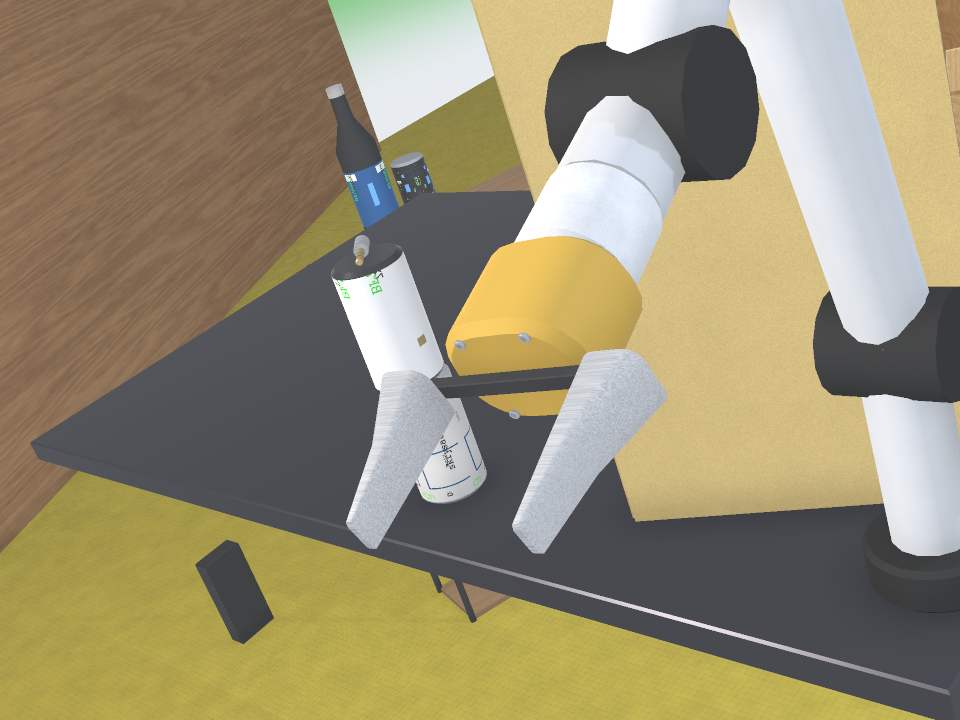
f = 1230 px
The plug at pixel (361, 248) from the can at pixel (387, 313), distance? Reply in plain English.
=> It's about 6.1 cm.
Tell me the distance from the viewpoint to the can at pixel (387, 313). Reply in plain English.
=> 105.8 cm from the camera.
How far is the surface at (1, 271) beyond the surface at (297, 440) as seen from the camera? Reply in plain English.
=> Estimated 230.5 cm.
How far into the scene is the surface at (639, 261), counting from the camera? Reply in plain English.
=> It's about 53.7 cm away.
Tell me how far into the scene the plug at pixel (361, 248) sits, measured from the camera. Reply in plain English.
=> 106.5 cm.
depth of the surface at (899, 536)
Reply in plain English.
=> 82.8 cm.
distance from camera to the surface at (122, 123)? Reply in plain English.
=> It's 433.1 cm away.
